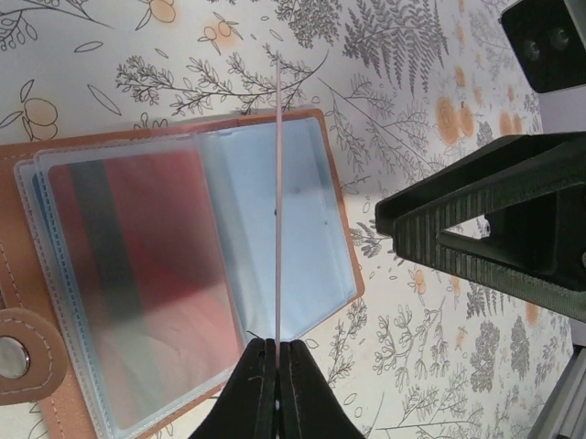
Checking: how far is the metal snap stud at pixel column 9, row 357 from my camera right now? [millimeters]
82

What's the distance to the spot at column 195, row 292 from the camera position? [millimeters]
145

The spot at column 349, row 286 to the metal snap stud at pixel column 9, row 357, how far? [millimeters]
157

how far away is the spot at column 577, row 390 from the camera in this shot
[millimeters]
547

How far back from the lens is the spot at column 41, row 241? [millimeters]
111

How far is the spot at column 116, row 202 from me, looking through this camera? [millimeters]
127

Do you think the spot at column 173, row 414 or the spot at column 305, row 118 is closer to the camera?
spot at column 173, row 414

What's the depth of the spot at column 349, row 286 in this frame? [millimeters]
210

